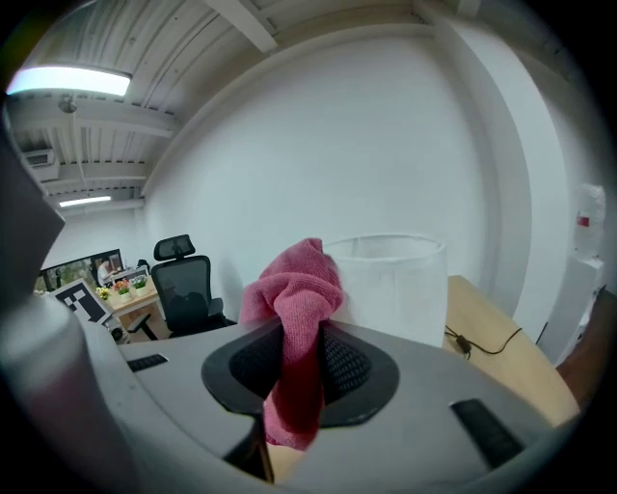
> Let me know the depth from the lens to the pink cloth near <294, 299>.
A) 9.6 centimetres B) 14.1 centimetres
A
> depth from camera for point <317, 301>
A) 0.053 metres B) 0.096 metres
B
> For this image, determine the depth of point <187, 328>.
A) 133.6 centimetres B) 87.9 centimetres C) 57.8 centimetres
B
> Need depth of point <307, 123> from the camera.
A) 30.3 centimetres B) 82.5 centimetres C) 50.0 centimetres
B
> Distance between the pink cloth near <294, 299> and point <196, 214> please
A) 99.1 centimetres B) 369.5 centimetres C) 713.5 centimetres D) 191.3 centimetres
D
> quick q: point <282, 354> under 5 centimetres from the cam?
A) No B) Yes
A
